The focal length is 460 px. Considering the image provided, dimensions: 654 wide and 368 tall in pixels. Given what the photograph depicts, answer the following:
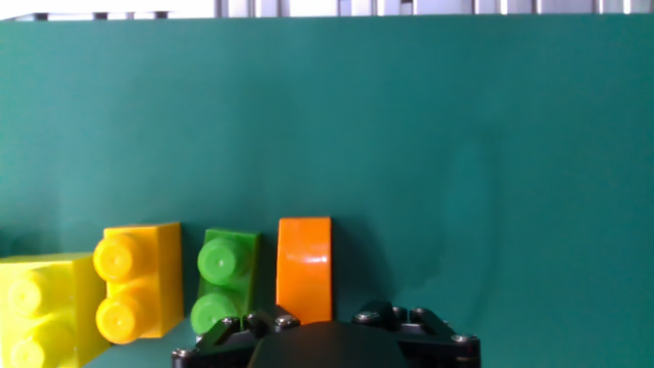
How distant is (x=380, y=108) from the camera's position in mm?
297

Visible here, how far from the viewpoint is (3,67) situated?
0.301 metres

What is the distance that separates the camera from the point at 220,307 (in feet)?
0.858

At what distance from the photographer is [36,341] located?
9.63 inches

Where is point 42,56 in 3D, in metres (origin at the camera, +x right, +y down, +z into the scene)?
(-0.188, -0.087, 0.300)

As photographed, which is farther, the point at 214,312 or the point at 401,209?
the point at 401,209

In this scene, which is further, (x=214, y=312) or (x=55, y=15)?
(x=55, y=15)

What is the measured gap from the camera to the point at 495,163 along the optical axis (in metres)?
0.296

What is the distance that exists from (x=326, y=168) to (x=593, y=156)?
17.0 cm

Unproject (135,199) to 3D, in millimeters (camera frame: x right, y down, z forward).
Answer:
(-127, 6, 301)

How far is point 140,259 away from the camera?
25.0 cm

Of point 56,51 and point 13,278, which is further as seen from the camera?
point 56,51

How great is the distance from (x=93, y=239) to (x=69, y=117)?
0.081m

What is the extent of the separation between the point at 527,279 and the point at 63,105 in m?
0.320

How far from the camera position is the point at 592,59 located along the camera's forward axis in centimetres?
29.5

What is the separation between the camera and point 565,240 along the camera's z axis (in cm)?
29.6

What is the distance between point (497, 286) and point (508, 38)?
0.159 m

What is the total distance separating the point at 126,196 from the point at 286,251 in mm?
117

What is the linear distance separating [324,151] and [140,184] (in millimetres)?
121

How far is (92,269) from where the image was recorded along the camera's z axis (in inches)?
11.16

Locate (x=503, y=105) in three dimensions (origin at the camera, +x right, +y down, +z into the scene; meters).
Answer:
(0.110, -0.054, 0.296)
